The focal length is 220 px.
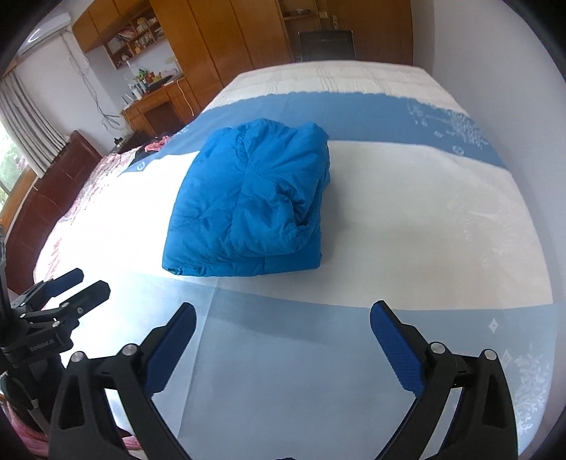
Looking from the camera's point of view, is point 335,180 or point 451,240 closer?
point 451,240

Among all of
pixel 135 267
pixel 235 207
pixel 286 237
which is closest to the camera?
pixel 286 237

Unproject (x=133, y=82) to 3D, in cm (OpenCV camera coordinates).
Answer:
(-197.7, -208.1, 174.7)

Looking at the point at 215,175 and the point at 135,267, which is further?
the point at 135,267

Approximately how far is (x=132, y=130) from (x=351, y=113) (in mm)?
2936

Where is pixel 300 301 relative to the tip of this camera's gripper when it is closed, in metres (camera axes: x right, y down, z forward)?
(0.019, 0.037, 0.124)

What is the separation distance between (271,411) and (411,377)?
19.9cm

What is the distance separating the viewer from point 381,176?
0.343 metres

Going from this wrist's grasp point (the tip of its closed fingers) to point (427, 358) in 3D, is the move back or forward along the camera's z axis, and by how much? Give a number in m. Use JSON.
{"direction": "back", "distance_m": 0.070}

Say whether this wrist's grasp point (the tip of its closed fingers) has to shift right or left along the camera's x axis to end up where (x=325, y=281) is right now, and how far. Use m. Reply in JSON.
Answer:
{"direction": "right", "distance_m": 0.051}

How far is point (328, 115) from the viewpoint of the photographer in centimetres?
49.0

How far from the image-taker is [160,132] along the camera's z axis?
223.7cm

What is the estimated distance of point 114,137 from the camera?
1.855 m

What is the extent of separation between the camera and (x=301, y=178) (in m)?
0.220

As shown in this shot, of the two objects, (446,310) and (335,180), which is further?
(335,180)

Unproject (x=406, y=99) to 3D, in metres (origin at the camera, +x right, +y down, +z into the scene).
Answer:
(0.392, -0.447, 0.496)

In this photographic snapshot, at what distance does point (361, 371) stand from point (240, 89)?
1021 millimetres

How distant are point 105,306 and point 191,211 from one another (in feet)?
0.980

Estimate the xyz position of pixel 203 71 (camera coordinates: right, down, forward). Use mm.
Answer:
(-799, -1695, 1568)

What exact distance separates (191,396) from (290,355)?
14.5cm

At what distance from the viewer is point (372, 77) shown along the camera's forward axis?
24.61 inches

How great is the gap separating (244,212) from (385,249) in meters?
0.187

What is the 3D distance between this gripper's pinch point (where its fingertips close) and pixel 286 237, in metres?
0.072

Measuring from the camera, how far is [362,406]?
0.172m

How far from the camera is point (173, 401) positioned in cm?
20.4

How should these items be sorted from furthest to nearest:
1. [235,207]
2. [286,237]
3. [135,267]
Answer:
[135,267] > [235,207] > [286,237]

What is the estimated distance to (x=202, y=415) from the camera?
0.190 meters
